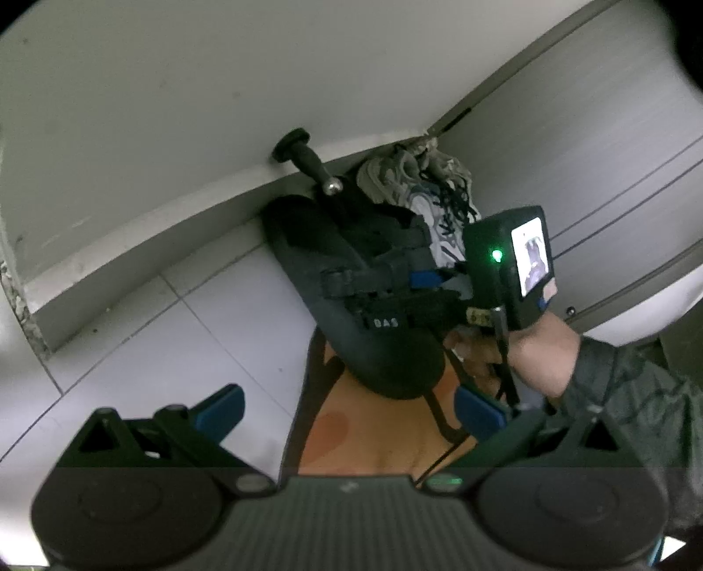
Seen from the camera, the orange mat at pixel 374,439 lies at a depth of 13.6 inches.
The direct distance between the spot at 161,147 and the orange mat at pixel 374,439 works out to 13.5 inches.
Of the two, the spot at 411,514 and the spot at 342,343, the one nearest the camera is the spot at 411,514.
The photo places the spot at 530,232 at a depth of 7.5 inches.
